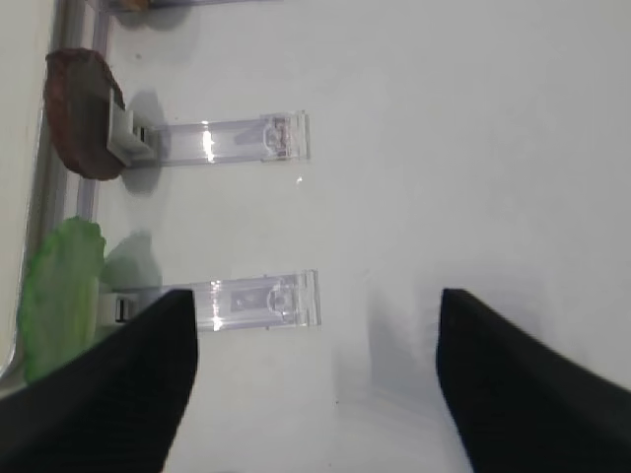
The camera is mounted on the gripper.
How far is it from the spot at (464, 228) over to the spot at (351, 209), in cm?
8.3 cm.
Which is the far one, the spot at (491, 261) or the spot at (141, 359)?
The spot at (491, 261).
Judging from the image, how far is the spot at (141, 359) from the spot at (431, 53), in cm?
36.3 cm.
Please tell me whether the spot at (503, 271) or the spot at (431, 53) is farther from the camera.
The spot at (431, 53).
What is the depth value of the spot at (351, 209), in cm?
35.7 cm.
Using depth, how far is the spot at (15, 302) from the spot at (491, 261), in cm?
34.1 cm.
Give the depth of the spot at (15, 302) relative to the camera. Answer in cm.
34.9 cm.
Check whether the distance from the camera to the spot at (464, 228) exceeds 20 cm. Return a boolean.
True
